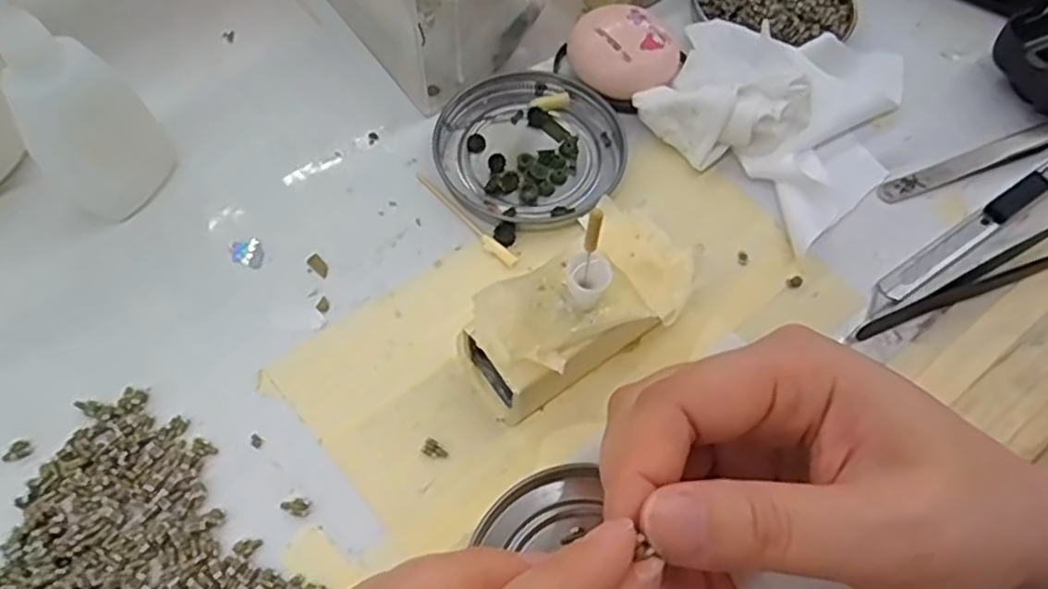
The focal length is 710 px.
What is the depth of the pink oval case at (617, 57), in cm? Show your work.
Endpoints: (567, 52), (680, 52)
Physical span ≈ 5.1 cm
Span in the image = 680 − 567 = 113 px
Distance from the camera = focal length × physical span / span in the image = 710 × 5.1 / 113 = 32.0 cm
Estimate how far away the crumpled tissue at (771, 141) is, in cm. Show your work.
Endpoints: (687, 56), (860, 199)
Physical span ≈ 9.9 cm
Span in the image = √((860 − 687)² + (199 − 56)²) = 224 px
Distance from the camera = focal length × physical span / span in the image = 710 × 9.9 / 224 = 31.4 cm
